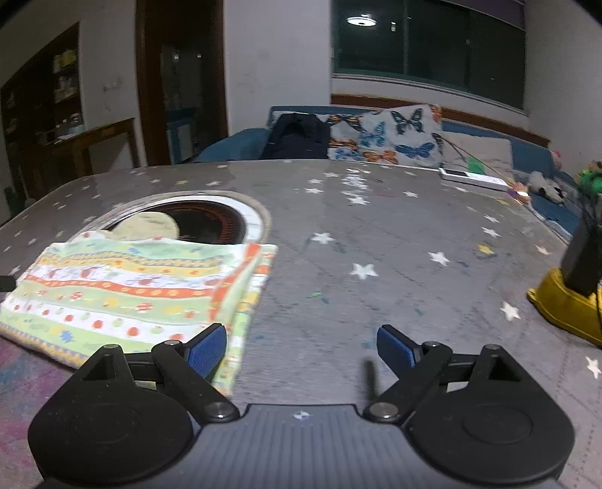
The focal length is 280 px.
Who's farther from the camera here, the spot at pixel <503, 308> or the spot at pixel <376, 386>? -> the spot at pixel <503, 308>
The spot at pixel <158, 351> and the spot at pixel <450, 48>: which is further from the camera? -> the spot at pixel <450, 48>
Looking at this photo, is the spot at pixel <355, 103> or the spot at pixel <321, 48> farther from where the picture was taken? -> the spot at pixel <355, 103>
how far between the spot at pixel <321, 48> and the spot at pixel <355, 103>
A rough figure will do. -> about 0.5 m
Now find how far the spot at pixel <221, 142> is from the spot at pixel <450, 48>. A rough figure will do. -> about 2.4 m
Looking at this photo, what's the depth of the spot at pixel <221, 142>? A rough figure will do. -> about 1.4 m
